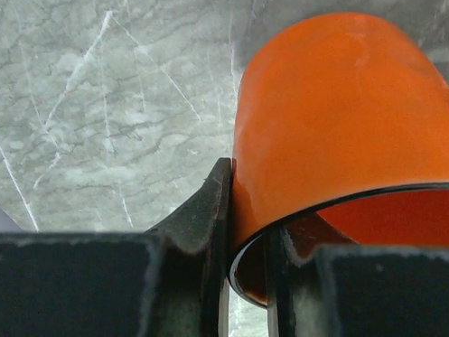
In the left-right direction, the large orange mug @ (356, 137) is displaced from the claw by 24 mm right.
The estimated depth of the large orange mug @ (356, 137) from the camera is 85 mm.
